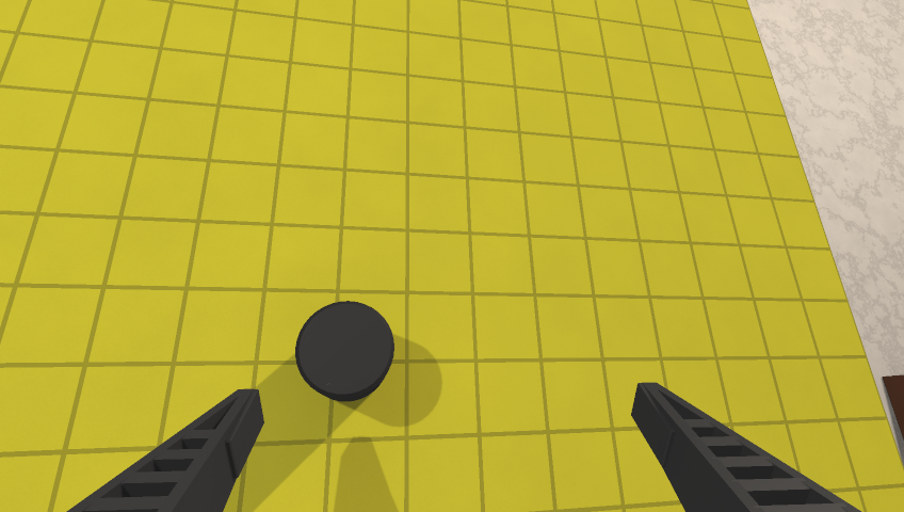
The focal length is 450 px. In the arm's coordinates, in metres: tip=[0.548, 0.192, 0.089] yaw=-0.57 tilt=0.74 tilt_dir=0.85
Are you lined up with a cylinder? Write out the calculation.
Cylinder: at (344, 350)
Spot straight below the gripper: (427, 406)
Gap right in the picture ≈ -0.032 m
Gap up in the picture ≈ 0.018 m
Picture right, in the arm's axes = (cos(yaw), sin(yaw)) = (cos(-0.57), sin(-0.57)) = (0.842, -0.540)
Picture up, in the arm's axes = (-sin(yaw), cos(yaw)) = (0.540, 0.842)
Move = gap right * picture right + gap up * picture up = -0.032 * (0.842, -0.540) + 0.018 * (0.540, 0.842) = (-0.017, 0.032) m
Goal = tip + move = (0.548, 0.192) + (-0.017, 0.032) = (0.531, 0.224) m
Length of the move = sqrt((-0.017)^2 + 0.032^2) = 0.036 m
Lined up (within 0.02 m)? 0.036 >= 0.02, so no
